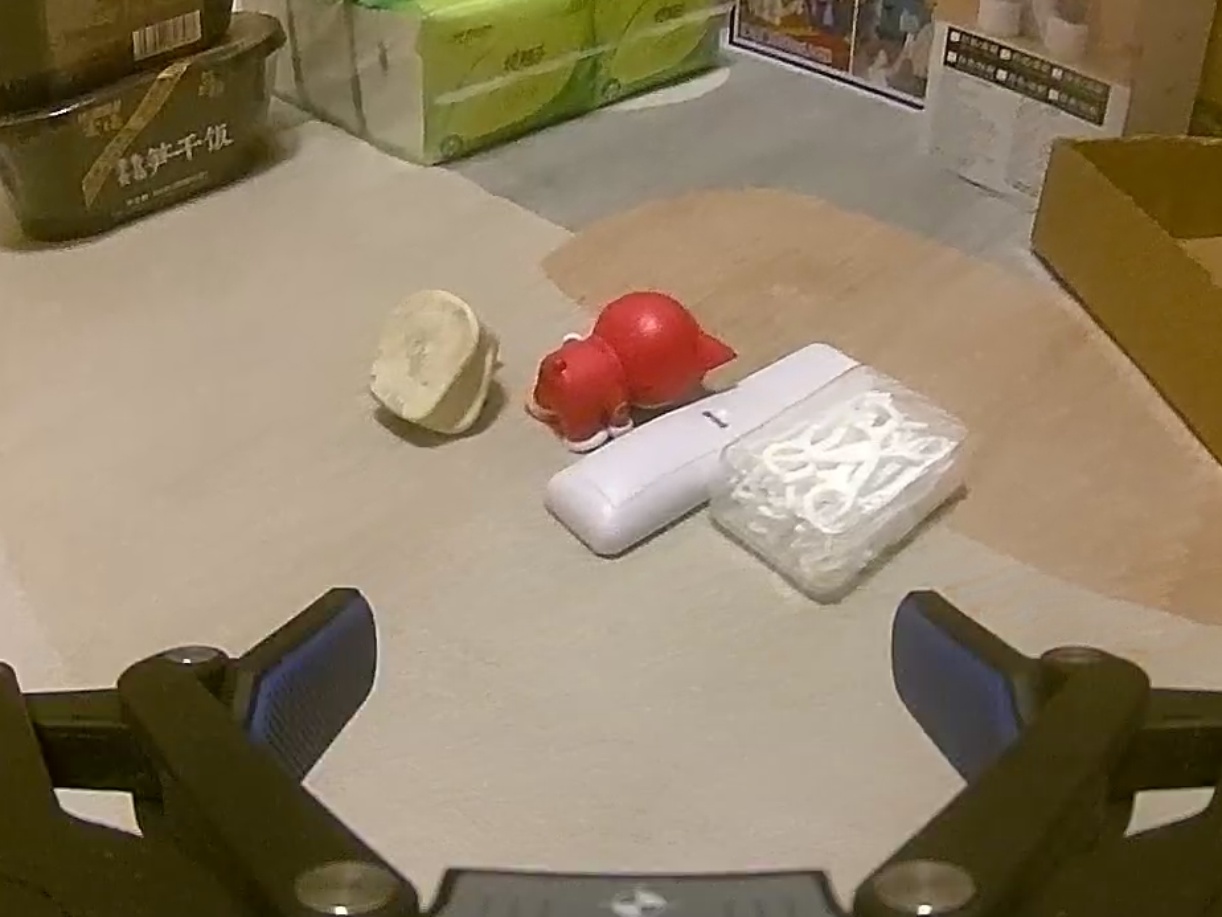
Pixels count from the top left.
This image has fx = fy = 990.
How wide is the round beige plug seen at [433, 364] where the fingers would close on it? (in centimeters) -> 4.9 cm.
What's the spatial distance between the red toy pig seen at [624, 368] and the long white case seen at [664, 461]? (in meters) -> 0.043 m.
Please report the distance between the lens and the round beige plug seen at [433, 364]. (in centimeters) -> 35.7 cm.
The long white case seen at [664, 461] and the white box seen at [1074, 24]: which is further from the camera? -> The white box.
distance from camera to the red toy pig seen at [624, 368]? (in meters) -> 0.361 m.
